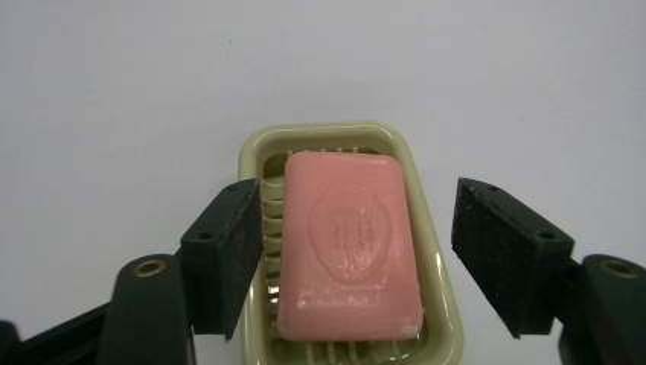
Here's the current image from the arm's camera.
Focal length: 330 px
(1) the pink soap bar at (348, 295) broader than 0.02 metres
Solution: yes
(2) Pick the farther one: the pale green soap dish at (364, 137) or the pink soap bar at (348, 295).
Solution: the pale green soap dish
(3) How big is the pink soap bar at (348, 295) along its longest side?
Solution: 0.077 metres
